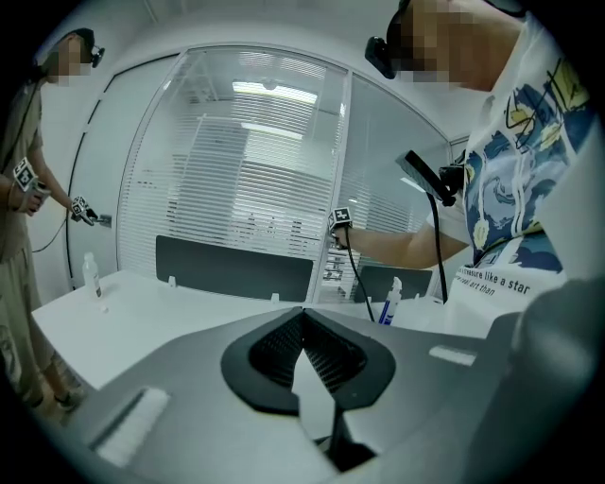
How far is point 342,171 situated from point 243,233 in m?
0.61

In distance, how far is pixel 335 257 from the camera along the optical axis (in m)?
0.76

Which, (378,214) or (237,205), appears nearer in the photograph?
(237,205)

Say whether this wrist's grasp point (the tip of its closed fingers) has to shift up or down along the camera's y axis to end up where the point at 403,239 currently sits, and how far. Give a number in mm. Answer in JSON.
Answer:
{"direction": "up", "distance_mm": 51}

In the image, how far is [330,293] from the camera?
0.78m

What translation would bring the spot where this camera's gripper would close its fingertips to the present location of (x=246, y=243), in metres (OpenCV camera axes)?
(-0.275, -0.031, 0.543)

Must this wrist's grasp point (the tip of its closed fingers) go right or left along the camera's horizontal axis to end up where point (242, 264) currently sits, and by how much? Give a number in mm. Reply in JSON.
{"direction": "left", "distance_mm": 284}

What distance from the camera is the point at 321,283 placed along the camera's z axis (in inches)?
29.39

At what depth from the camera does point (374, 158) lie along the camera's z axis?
2.517 ft

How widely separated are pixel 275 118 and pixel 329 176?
0.43 metres

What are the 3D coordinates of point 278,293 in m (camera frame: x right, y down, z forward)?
(-0.119, 0.274, 0.679)

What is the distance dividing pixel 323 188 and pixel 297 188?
0.461 feet

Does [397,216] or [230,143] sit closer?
[230,143]

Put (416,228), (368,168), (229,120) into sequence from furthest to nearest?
1. (416,228)
2. (368,168)
3. (229,120)

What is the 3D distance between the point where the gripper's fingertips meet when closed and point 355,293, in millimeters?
802

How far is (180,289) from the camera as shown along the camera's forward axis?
54.6 centimetres

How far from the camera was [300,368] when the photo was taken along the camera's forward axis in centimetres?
34.4

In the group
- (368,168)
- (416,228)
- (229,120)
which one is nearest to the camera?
(229,120)

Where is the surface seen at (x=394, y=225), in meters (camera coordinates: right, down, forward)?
(0.608, -0.087, 0.841)

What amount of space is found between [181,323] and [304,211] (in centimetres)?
70.6

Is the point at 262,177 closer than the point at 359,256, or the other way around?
the point at 262,177

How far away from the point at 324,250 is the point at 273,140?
0.63m

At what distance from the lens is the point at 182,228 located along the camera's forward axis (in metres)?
0.57

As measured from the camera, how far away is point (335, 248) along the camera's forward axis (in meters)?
0.75

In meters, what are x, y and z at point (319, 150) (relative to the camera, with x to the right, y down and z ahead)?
(0.095, -0.472, 0.691)

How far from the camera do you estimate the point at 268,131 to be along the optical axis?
0.62 meters

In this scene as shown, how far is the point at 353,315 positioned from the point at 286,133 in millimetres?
1012
